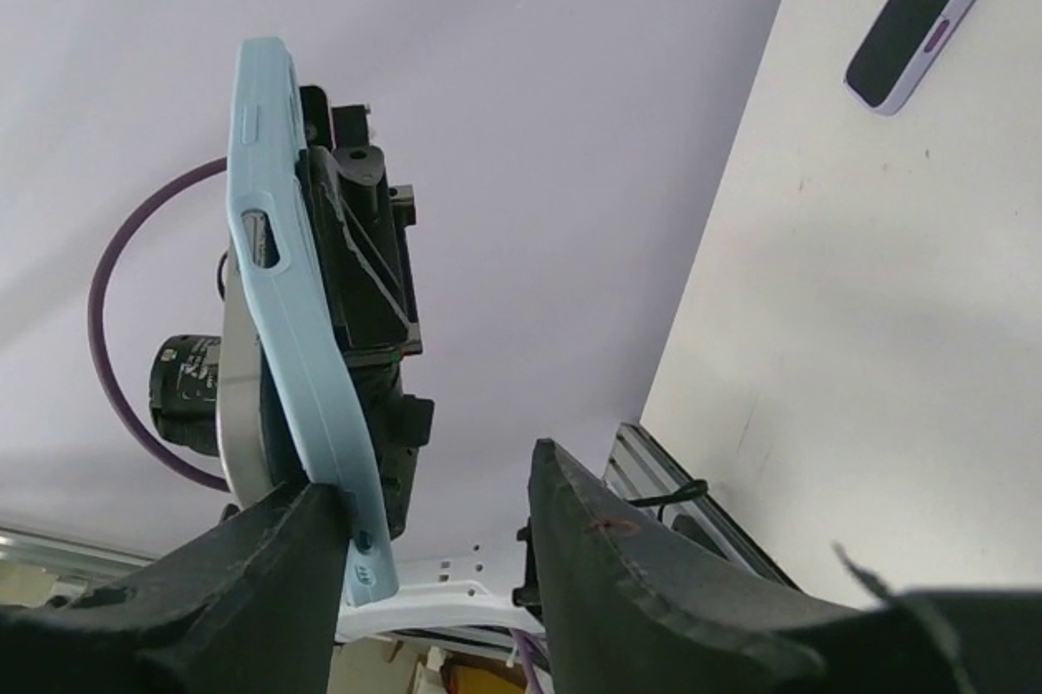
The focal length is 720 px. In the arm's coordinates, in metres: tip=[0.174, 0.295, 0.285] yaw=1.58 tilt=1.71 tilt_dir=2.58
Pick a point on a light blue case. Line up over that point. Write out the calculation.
Light blue case: at (282, 287)
Where the gripper would land: right of the image
Error right in the image ≈ 0.028 m, after correcting for the viewing angle (in raw pixels, the point is left of the landing spot)
Error up in the image ≈ -0.008 m
Image right, in the arm's axes = (cos(yaw), sin(yaw)) = (cos(1.58), sin(1.58)) = (-0.009, 1.000)
Image up, in the arm's axes = (-sin(yaw), cos(yaw)) = (-1.000, -0.009)
Move = error right × image right + error up × image up = 0.028 × (-0.009, 1.000) + (-0.008) × (-1.000, -0.009) = (0.008, 0.028) m
Target = tip + move = (0.174, 0.295) + (0.008, 0.028) = (0.182, 0.323) m
Length of the move = √(0.008² + 0.028²) = 0.029 m
Already lined up (within 0.02 m)? 0.029 ≥ 0.02, so no
